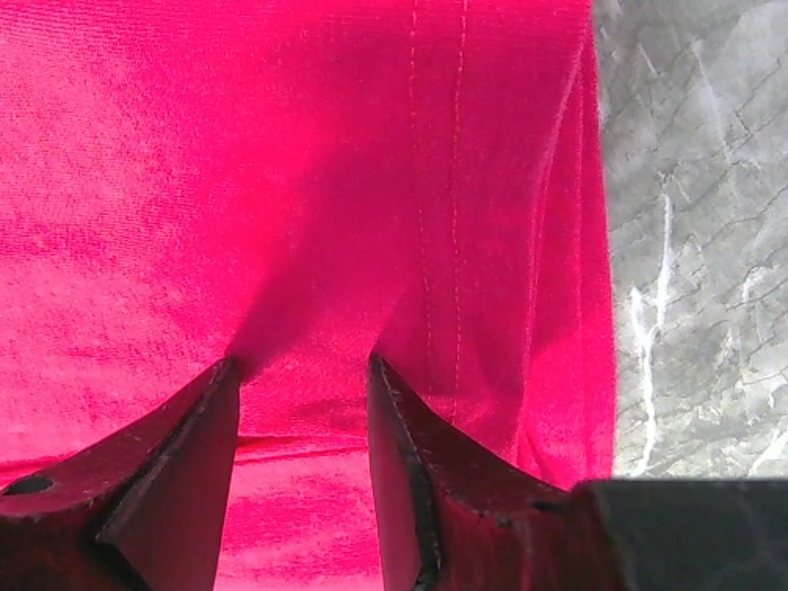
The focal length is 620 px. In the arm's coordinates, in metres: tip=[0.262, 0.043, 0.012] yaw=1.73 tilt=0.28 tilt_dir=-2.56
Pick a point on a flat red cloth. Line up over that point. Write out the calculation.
Flat red cloth: pixel (124, 162)
Spot straight below the gripper: (302, 369)
Error right in the image: about -0.035 m
Error up in the image: about 0.053 m
Image right, in the arm's axes = (cos(yaw), sin(yaw)) = (cos(1.73), sin(1.73)) = (-0.159, 0.987)
Image up, in the arm's axes = (-sin(yaw), cos(yaw)) = (-0.987, -0.159)
Move = error right * image right + error up * image up = -0.035 * (-0.159, 0.987) + 0.053 * (-0.987, -0.159) = (-0.047, -0.043) m
New position = tip + move = (0.262, 0.043) + (-0.047, -0.043) = (0.215, 0.000) m
Distance to move = sqrt((-0.047)^2 + (-0.043)^2) = 0.064 m
Lined up before the move (within 0.02 m)? 0.064 >= 0.02, so no
